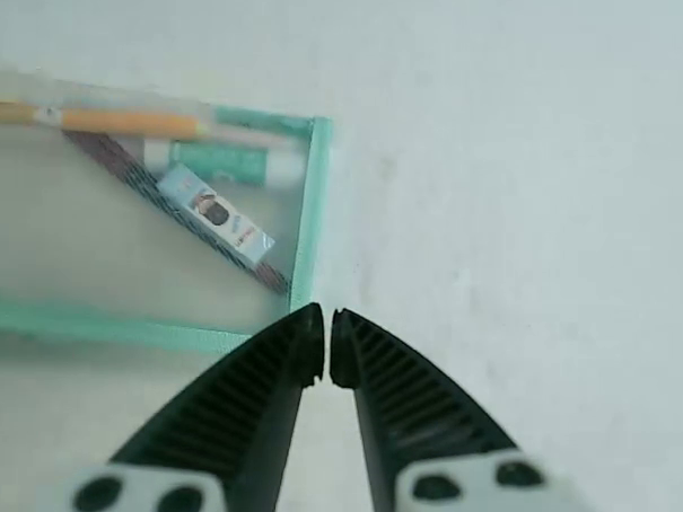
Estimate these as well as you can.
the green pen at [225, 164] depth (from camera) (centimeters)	27
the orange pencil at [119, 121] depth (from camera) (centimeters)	27
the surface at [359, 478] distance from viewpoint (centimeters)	25
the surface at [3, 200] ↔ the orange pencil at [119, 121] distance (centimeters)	7
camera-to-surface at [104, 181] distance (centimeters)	26
